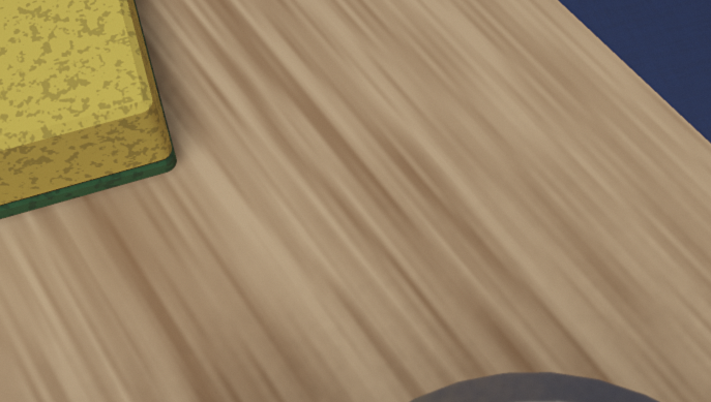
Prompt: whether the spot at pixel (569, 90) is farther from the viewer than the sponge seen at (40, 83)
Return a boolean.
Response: true

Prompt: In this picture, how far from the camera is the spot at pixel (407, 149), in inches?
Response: The spot at pixel (407, 149) sits about 9.8 in away.

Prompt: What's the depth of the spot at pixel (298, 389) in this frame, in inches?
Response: The spot at pixel (298, 389) sits about 8.4 in away.

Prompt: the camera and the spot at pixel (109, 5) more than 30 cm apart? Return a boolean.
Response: false

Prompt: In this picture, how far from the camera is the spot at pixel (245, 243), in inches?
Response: 9.2 in, roughly.

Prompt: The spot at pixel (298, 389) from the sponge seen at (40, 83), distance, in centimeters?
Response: Roughly 10.4 cm.

